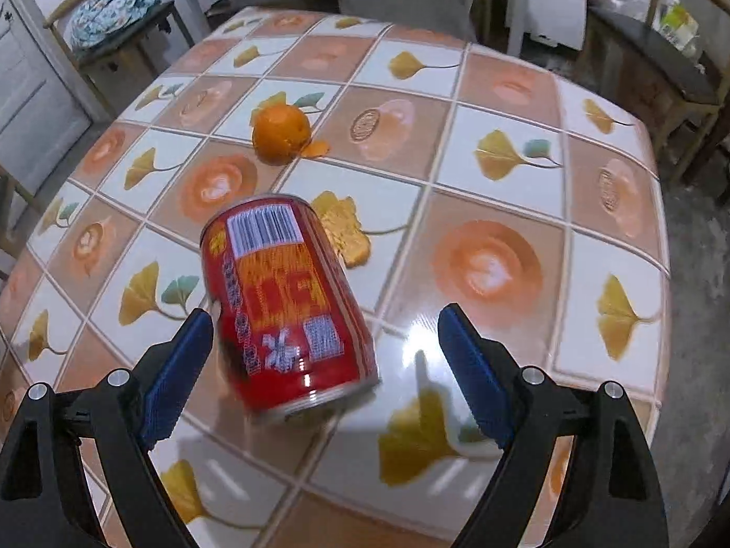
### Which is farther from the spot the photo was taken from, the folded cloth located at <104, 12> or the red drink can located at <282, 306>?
The folded cloth.

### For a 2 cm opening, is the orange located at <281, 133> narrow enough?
No.

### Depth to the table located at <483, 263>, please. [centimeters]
16.8 cm.

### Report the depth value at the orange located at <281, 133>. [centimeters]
22.3 cm.

